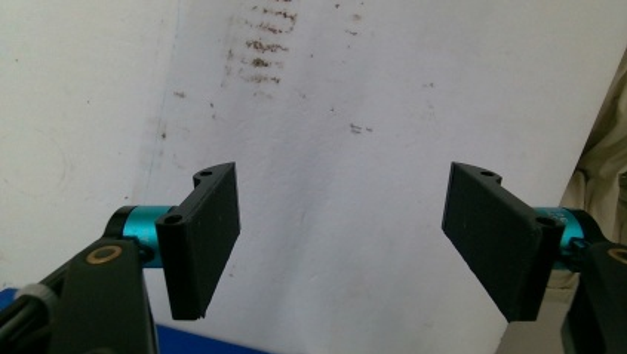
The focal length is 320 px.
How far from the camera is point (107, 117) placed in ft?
0.745

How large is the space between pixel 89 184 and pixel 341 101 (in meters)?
0.193

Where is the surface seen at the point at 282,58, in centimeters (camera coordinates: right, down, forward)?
(-2.1, -8.1, 21.9)

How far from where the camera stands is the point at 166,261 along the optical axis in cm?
7.3

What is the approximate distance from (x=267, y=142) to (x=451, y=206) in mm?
145

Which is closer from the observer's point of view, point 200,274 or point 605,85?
point 200,274

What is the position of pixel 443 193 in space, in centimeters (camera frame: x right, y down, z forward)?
(9.5, 1.2, 23.3)

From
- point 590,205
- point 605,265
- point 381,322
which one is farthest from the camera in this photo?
point 590,205

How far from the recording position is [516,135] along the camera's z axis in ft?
0.739

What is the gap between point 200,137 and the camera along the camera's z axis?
0.229m

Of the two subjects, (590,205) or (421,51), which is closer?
(421,51)

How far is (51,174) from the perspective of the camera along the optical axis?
0.768ft

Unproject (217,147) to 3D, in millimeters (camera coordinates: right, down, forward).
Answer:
(-69, -21, 230)

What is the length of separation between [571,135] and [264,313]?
261 mm

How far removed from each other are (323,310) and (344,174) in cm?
10.9

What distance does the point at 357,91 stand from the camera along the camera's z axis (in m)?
0.222

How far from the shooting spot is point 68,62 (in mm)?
221

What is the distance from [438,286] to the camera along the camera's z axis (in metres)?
0.246

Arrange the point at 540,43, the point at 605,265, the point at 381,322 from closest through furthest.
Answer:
the point at 605,265, the point at 540,43, the point at 381,322

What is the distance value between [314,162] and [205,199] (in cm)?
15.1

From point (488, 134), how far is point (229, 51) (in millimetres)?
189

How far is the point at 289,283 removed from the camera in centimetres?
24.7
